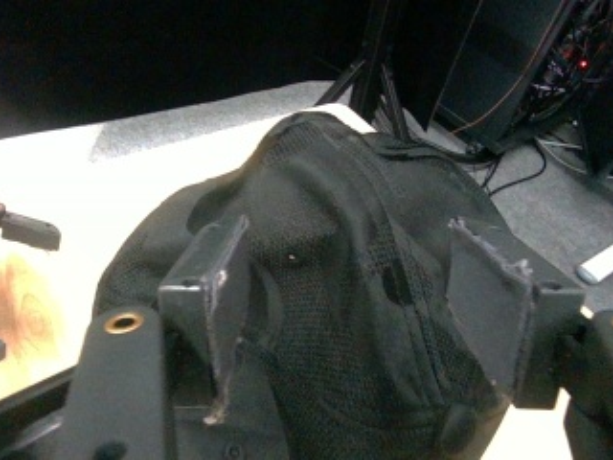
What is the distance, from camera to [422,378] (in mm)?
133

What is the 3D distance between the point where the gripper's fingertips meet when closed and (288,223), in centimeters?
4.0

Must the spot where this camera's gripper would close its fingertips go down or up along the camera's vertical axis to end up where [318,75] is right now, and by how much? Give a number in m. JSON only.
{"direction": "up", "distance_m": 0.551}

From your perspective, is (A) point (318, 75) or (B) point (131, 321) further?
(A) point (318, 75)

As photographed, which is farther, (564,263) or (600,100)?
(600,100)

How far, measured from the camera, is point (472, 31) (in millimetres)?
1428

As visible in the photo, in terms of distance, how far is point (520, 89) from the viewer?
55.66 inches

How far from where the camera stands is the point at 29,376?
0.32m

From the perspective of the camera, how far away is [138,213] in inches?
17.81

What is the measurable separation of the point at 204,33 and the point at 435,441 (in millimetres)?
1189

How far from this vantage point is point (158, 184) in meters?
0.49

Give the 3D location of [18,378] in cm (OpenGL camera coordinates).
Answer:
(-22.3, -11.5, -32.0)

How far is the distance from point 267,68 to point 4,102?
709mm

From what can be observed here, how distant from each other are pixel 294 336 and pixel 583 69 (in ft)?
6.69

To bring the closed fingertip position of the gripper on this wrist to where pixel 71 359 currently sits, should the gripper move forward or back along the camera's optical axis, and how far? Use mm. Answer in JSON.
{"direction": "forward", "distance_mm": 224}

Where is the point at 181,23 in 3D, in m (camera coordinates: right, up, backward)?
(-0.321, 0.528, -1.061)

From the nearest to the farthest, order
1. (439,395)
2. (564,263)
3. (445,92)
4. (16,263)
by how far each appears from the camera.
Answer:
1. (439,395)
2. (16,263)
3. (564,263)
4. (445,92)

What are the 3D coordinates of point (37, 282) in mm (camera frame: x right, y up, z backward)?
(-246, -48, -379)

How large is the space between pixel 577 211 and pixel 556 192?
108 mm

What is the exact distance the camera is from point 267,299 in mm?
151

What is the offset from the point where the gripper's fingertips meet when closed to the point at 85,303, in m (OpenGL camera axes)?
(-0.207, -0.059, -0.258)

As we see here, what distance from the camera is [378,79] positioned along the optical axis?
1543 millimetres

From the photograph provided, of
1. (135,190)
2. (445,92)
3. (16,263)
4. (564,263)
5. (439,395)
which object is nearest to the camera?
(439,395)

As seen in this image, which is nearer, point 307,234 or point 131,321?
point 131,321

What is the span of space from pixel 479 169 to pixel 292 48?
0.86 metres

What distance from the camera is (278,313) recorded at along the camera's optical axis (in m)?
0.15

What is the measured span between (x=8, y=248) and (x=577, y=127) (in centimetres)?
213.2
